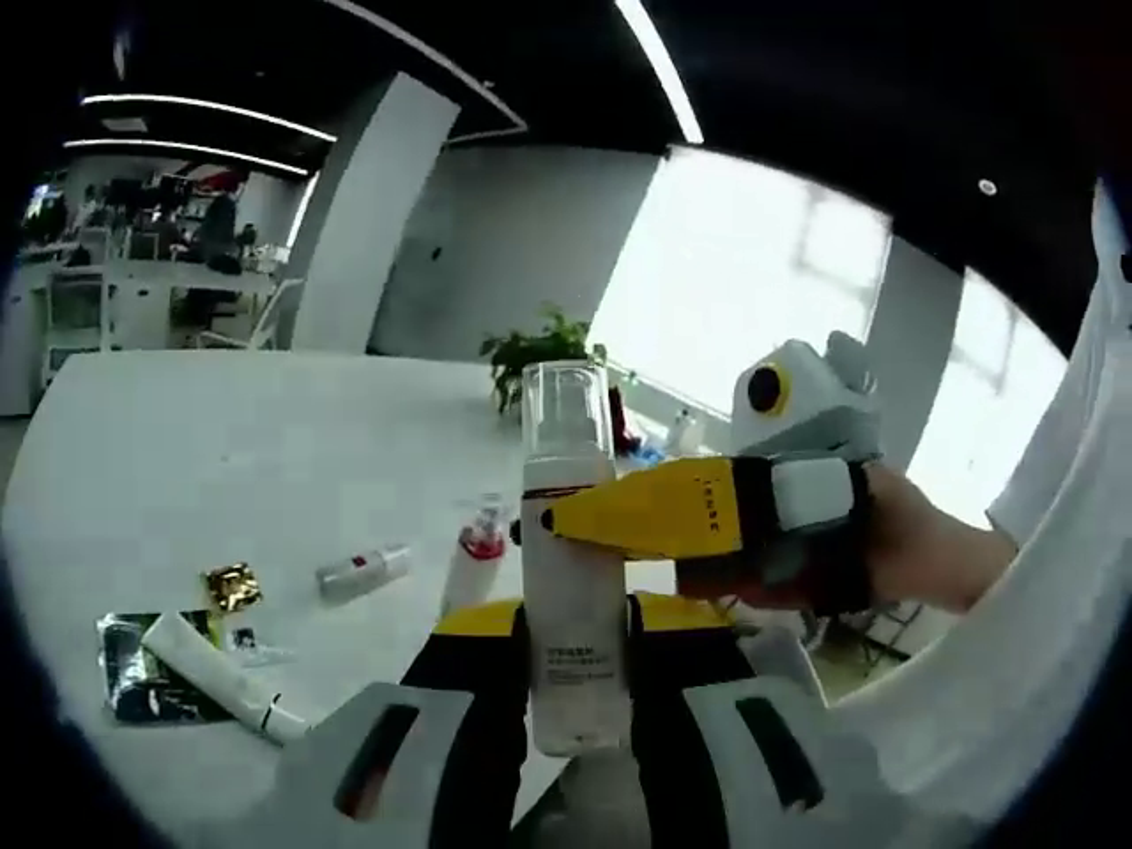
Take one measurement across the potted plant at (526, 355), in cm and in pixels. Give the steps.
Actual span: about 31.4 cm
Endpoints: (492, 378), (576, 322)
Span in pixels = sqrt((576 - 492)^2 + (378 - 322)^2) = 101 px
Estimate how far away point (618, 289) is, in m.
2.495
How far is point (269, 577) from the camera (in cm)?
27.9
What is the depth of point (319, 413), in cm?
66.3
